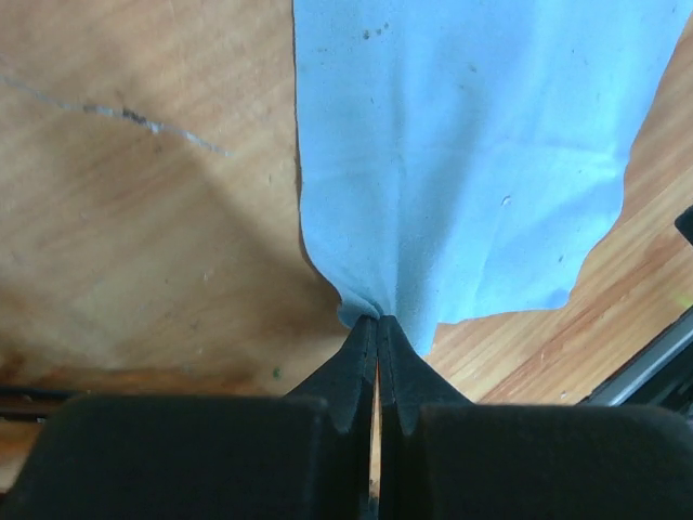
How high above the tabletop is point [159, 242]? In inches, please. ~0.0 in
